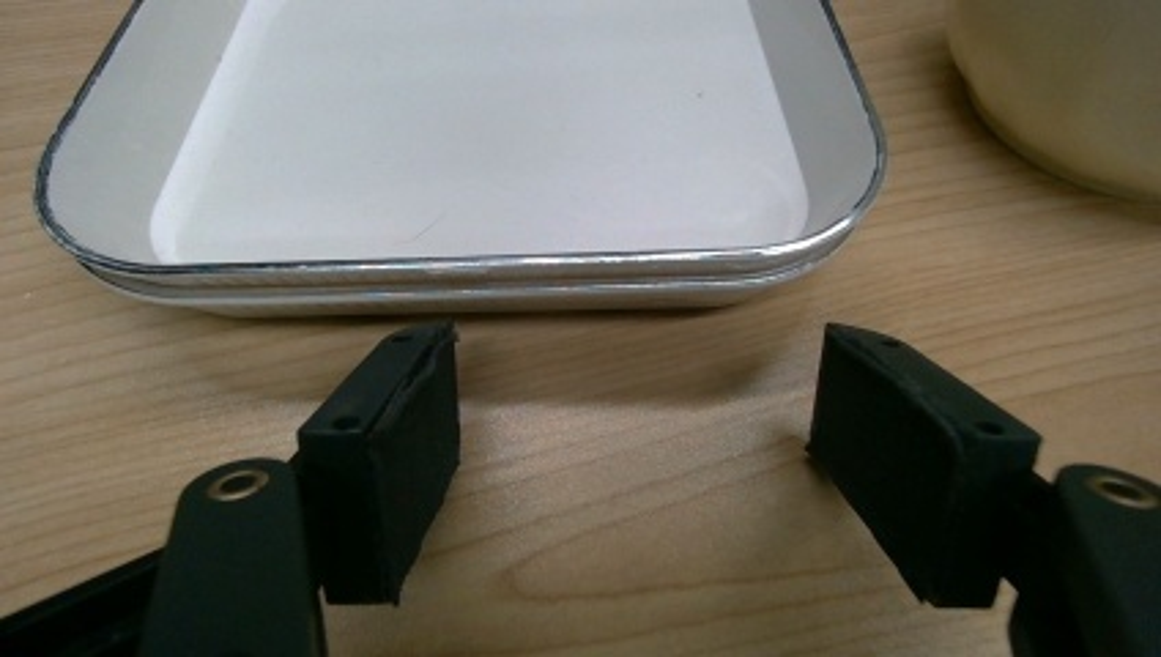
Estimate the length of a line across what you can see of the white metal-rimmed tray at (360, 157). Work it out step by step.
Physical size ≈ 15.1 cm
Opposite edges: (45, 157), (883, 157)
Size in pixels = 883 - 45 = 838 px
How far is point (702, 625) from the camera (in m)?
0.092
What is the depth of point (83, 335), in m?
0.115
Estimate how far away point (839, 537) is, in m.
0.099
